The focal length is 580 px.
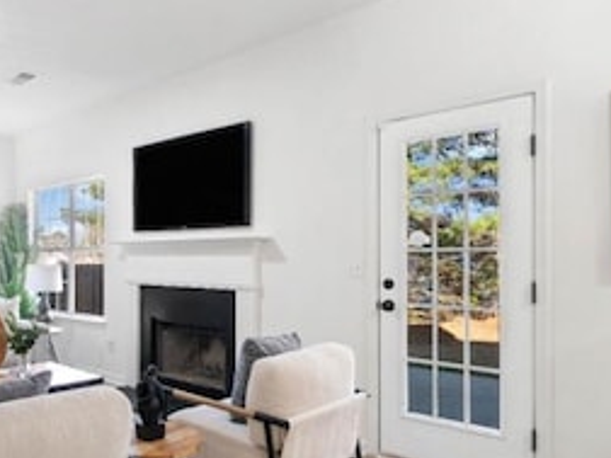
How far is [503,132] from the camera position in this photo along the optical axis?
10.8 ft

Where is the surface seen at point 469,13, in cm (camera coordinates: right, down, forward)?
(79, -113, 342)

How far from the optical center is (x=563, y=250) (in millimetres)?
3129

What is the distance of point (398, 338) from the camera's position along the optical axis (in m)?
3.55

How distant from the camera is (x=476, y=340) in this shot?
3329mm

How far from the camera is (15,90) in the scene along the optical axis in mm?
4740

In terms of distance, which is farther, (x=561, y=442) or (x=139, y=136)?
(x=139, y=136)

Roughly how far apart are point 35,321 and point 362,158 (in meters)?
3.84

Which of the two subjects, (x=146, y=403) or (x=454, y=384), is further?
(x=454, y=384)

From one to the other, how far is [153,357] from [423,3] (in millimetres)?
3365

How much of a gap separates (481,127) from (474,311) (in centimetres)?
97

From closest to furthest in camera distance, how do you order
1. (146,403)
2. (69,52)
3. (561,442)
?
(146,403)
(561,442)
(69,52)

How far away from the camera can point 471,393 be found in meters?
3.33

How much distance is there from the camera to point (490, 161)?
132 inches

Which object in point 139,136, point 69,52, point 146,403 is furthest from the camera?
point 139,136

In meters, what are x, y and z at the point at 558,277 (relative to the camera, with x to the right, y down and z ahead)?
(1.14, 0.25, 3.13)

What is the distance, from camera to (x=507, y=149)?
3.28 m

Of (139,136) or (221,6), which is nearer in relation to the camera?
(221,6)

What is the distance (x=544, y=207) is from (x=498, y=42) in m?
0.88

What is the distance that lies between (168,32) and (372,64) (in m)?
1.35

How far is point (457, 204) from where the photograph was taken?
343 cm

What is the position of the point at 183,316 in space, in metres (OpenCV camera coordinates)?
(-1.04, 0.73, 4.62)

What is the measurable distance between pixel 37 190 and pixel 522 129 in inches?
194
